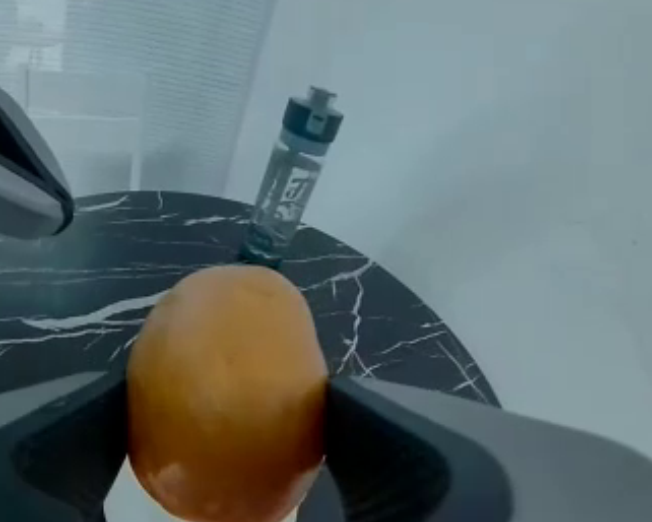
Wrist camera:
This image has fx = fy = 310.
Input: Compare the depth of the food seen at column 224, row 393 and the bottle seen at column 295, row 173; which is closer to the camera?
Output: food
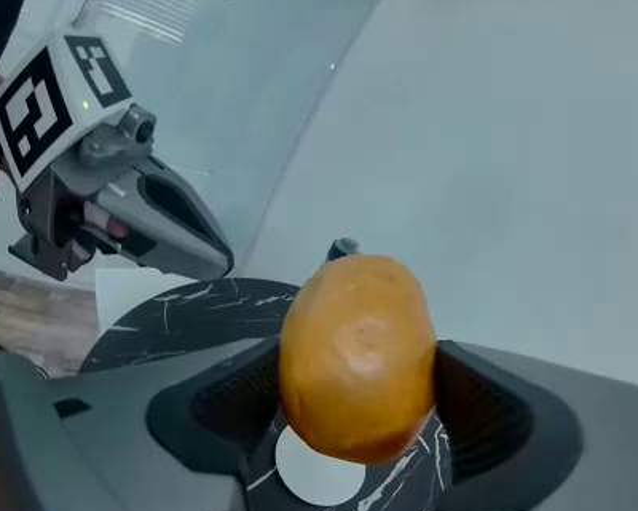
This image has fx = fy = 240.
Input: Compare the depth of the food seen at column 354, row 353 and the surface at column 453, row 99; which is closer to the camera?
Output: food seen at column 354, row 353
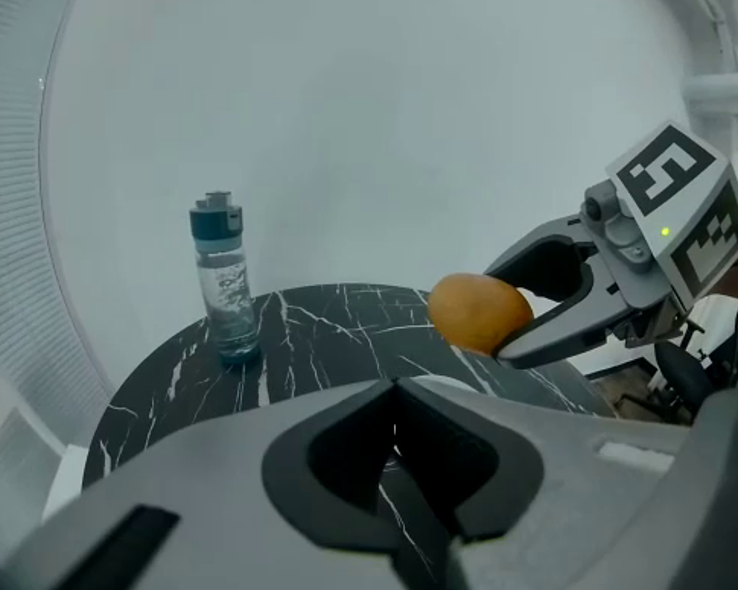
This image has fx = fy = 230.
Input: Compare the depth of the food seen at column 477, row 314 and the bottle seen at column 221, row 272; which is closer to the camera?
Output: food
